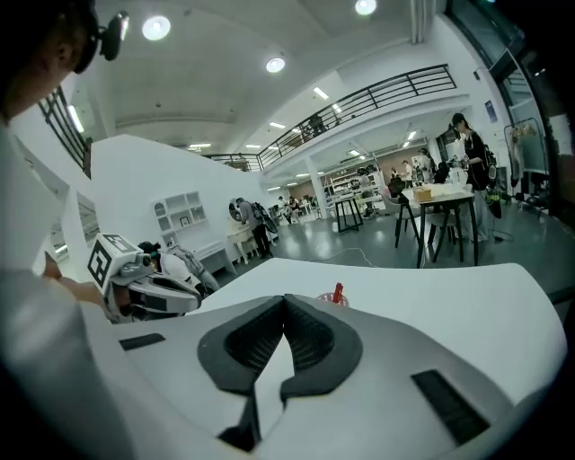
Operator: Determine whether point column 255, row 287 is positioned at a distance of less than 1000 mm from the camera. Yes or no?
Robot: yes
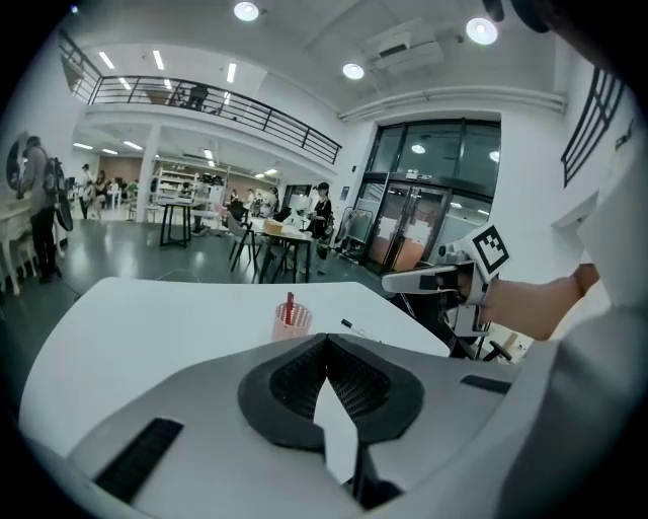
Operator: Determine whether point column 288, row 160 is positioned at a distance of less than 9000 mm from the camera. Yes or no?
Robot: yes
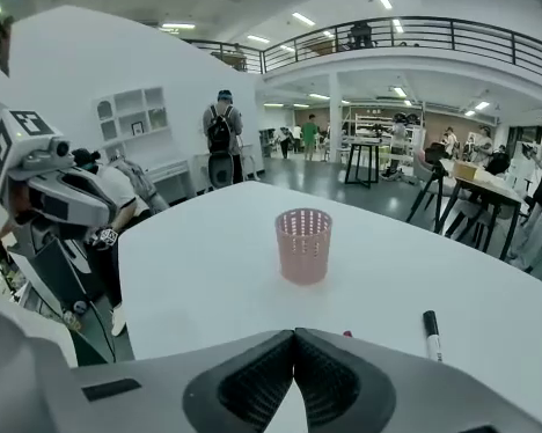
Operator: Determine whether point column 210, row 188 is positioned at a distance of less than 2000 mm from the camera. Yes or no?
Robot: no
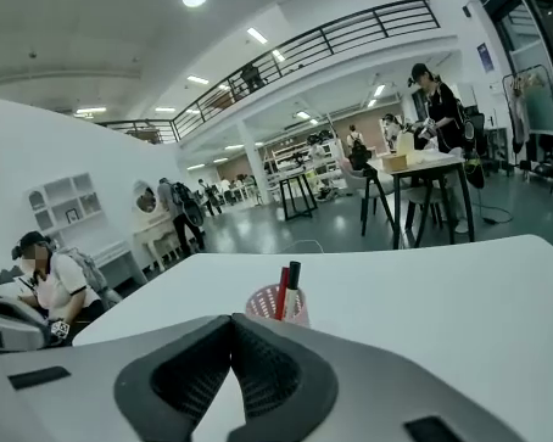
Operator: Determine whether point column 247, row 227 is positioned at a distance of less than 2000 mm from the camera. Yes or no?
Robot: no
